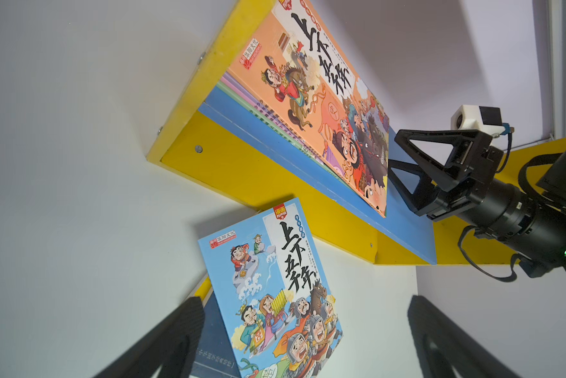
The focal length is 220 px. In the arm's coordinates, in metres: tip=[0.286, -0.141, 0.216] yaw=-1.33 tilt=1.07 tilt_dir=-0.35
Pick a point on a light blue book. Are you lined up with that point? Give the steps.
Light blue book: at (276, 300)
Going straight down, the gripper lands at: (168, 285)
Error right in the picture ≈ 0.129 m
Error up in the picture ≈ -0.023 m
Picture right, in the arm's axes = (cos(yaw), sin(yaw)) = (cos(-1.33), sin(-1.33)) = (0.238, -0.971)
Picture up, in the arm's axes = (-sin(yaw), cos(yaw)) = (0.971, 0.238)
Move = error right * picture right + error up * picture up = 0.129 * (0.238, -0.971) + (-0.023) * (0.971, 0.238) = (0.008, -0.131) m
New position = tip + move = (0.286, -0.141) + (0.008, -0.131) = (0.294, -0.272) m
Distance to move = sqrt(0.008^2 + (-0.131)^2) = 0.131 m
Lined up (within 0.02 m)? 0.131 >= 0.02, so no
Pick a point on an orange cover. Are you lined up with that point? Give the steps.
Orange cover: at (293, 68)
Going straight down, the gripper lands at: (168, 285)
Error right in the picture ≈ 0.027 m
Error up in the picture ≈ 0.180 m
Picture right, in the arm's axes = (cos(yaw), sin(yaw)) = (cos(-1.33), sin(-1.33)) = (0.238, -0.971)
Picture up, in the arm's axes = (-sin(yaw), cos(yaw)) = (0.971, 0.238)
Move = error right * picture right + error up * picture up = 0.027 * (0.238, -0.971) + 0.180 * (0.971, 0.238) = (0.181, 0.017) m
New position = tip + move = (0.286, -0.141) + (0.181, 0.017) = (0.467, -0.124) m
Distance to move = sqrt(0.181^2 + 0.017^2) = 0.182 m
Lined up (within 0.02 m)? 0.182 >= 0.02, so no
